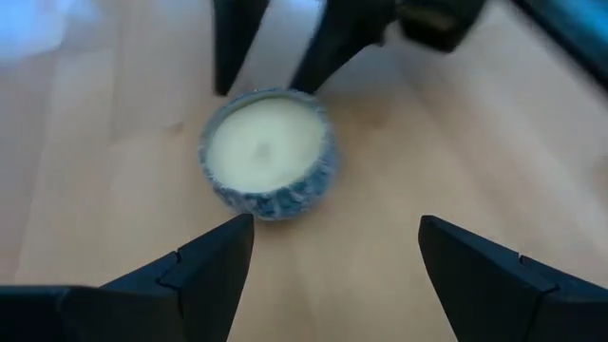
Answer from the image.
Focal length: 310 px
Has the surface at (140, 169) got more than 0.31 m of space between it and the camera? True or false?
false
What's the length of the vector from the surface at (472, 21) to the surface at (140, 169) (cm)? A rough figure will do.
It's about 19 cm.
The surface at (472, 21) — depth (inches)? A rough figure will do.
About 6 in.
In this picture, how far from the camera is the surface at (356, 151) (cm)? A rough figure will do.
17 cm, roughly.
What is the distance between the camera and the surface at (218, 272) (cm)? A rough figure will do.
8 cm, roughly.
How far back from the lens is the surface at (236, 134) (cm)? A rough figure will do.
It's roughly 14 cm from the lens.
